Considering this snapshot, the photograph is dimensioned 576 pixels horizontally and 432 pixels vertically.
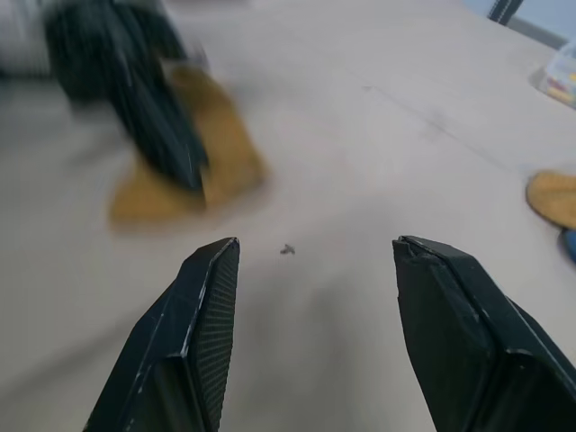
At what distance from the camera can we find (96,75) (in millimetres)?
162

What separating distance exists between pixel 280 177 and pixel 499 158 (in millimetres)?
202

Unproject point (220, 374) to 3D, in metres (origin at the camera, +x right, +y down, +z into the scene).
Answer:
(-0.013, 0.033, 0.074)

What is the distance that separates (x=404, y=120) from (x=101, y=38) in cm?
24.7

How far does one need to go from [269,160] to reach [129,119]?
9.6 cm

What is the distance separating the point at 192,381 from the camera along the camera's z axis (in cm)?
6.0

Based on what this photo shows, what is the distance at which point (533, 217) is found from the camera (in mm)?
260

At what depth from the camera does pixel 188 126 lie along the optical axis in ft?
0.63

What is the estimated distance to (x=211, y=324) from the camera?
0.07m

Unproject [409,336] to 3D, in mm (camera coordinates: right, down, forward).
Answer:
(31, 29, 86)

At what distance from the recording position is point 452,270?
0.234 ft

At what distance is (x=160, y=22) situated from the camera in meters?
0.18

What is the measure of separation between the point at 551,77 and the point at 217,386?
1.660 feet

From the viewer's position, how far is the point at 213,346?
0.231ft

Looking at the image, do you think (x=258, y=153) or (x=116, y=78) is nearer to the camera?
(x=116, y=78)

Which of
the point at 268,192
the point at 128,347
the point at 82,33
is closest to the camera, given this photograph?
the point at 128,347

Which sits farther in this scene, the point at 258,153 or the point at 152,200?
the point at 258,153

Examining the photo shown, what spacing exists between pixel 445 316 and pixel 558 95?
0.47 metres

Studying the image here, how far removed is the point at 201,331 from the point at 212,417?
0.76 inches

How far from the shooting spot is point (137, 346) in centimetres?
6.1

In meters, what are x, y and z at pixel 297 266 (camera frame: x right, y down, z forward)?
(0.007, 0.025, 0.178)

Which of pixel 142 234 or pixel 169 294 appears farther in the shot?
pixel 142 234

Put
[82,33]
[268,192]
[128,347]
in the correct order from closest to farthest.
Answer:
1. [128,347]
2. [82,33]
3. [268,192]
